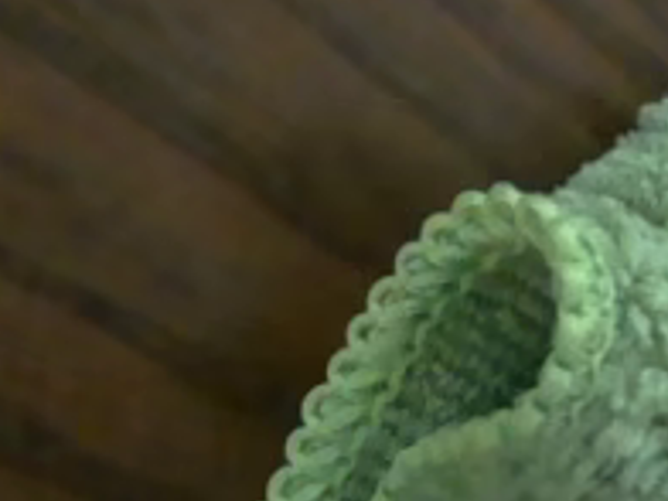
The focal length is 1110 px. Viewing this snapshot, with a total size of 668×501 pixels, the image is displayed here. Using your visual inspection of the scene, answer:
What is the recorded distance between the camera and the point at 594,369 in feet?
0.25

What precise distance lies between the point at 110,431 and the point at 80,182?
0.056 ft

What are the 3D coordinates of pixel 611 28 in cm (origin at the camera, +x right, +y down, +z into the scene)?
(2.2, -1.7, 8.5)

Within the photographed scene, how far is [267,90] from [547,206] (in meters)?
0.02

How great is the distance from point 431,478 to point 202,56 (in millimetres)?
33

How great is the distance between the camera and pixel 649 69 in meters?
0.09

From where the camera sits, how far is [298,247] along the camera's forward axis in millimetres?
79

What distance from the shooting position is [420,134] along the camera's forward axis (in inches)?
3.18

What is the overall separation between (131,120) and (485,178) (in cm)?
2.7

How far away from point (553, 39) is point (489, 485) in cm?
3.4

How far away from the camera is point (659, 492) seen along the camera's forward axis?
84mm

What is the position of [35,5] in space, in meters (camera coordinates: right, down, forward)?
(-0.017, -0.014, 0.068)

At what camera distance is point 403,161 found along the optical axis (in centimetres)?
8.1

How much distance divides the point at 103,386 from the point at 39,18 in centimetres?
2.4

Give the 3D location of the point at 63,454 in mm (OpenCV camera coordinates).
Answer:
(-17, 13, 76)

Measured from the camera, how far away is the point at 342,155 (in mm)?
78

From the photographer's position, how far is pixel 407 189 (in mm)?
81

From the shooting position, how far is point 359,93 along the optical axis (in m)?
0.08
